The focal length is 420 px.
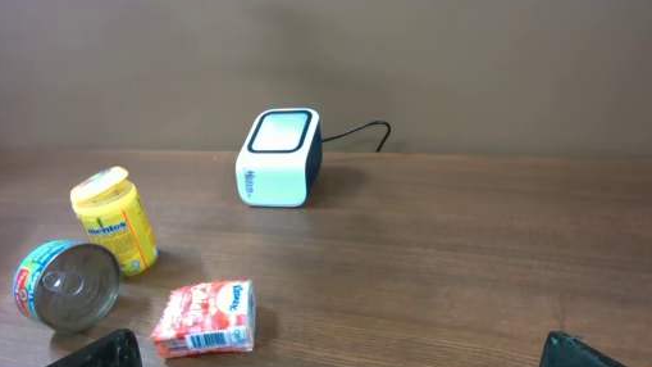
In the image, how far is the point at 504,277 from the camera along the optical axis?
0.358m

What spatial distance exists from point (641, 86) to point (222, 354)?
1.869ft

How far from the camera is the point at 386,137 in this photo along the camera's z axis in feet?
2.094

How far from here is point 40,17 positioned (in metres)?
0.717

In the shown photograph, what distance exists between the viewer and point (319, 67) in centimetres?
61.7

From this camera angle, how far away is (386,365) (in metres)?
0.293

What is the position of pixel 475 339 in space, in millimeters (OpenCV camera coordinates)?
(112, 117, 303)

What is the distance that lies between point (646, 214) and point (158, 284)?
502 mm

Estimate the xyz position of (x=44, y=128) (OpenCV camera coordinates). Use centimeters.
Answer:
(-55.4, -10.7, 83.6)

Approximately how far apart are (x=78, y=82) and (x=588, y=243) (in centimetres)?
82.2

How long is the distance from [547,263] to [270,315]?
25.3 centimetres

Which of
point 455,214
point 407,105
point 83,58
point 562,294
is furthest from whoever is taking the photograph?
point 83,58

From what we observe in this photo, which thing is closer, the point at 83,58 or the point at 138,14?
the point at 138,14

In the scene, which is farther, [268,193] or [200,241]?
[268,193]

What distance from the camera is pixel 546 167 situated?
0.535m

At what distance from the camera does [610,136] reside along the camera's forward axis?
1.782 ft

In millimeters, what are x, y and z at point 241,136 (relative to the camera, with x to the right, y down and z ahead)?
(-142, -79, 713)

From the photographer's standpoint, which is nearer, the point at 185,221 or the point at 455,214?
the point at 455,214

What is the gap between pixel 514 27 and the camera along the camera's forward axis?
1.700 feet

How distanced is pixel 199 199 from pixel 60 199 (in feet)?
0.732

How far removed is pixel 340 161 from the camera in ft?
2.055

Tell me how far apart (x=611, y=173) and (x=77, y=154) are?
873 mm

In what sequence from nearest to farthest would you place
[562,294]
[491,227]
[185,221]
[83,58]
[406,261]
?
[562,294], [406,261], [491,227], [185,221], [83,58]
